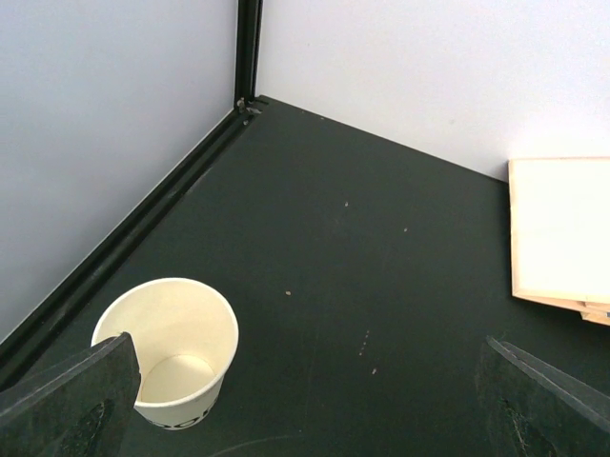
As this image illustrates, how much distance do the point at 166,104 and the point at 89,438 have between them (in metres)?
0.468

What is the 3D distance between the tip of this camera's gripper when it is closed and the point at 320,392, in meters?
0.267

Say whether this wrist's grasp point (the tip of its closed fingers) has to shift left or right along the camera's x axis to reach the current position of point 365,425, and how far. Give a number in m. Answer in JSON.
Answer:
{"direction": "right", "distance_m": 0.052}

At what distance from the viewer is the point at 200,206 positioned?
46.1 centimetres

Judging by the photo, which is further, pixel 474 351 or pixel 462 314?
pixel 462 314

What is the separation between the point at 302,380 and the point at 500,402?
28.0cm

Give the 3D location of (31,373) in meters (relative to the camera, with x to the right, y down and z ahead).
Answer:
(-0.230, 0.120, 0.310)

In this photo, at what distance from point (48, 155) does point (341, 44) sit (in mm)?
437

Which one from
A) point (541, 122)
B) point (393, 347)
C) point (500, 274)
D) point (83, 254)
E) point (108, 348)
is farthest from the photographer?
point (541, 122)

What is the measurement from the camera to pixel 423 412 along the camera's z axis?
342mm

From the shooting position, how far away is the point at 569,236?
47.8cm

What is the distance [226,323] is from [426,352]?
0.226 metres

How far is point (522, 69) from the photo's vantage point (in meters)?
0.515

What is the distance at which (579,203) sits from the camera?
511 mm

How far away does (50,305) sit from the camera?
36.8 cm

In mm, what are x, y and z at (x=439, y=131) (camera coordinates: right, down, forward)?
(222, -165, 615)

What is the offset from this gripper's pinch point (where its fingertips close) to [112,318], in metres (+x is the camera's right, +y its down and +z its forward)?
(-0.126, 0.024, 0.146)

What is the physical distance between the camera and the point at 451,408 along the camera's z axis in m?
0.349

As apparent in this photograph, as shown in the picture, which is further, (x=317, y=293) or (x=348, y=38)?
(x=348, y=38)

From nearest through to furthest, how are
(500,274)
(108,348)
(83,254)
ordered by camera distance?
(108,348)
(83,254)
(500,274)

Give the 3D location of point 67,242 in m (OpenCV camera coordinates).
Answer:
(-0.252, 0.011, 0.390)

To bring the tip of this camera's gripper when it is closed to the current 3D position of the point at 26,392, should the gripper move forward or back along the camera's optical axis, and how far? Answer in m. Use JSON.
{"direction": "back", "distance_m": 0.032}

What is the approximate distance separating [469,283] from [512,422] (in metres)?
0.405

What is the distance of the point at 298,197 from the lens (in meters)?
0.501

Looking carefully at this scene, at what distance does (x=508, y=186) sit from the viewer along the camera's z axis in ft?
1.988

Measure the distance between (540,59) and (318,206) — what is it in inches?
14.25
